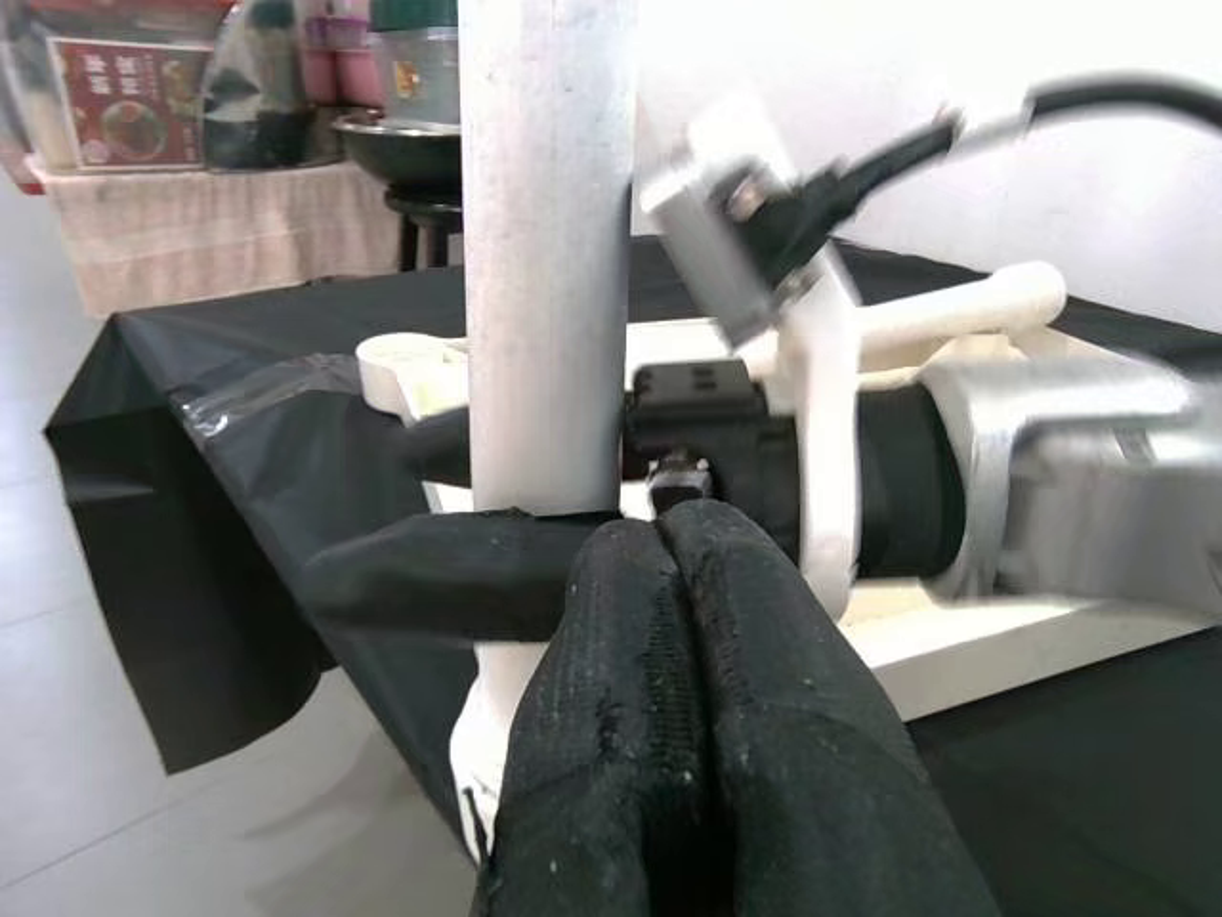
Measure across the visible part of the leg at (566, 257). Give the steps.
Physical size ≈ 3.5 cm
Endpoints: (466, 257), (627, 257)
Size in pixels = 627 - 466 = 161 px
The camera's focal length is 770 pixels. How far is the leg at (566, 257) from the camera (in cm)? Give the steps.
Depth = focal length × physical size / size in pixels = 770 × 3.5 / 161 = 16.7 cm
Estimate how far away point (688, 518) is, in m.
0.088
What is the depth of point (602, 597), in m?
0.072
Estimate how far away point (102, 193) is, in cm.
95.2
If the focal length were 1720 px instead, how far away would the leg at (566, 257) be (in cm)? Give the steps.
Depth = focal length × physical size / size in pixels = 1720 × 3.5 / 161 = 37.4 cm
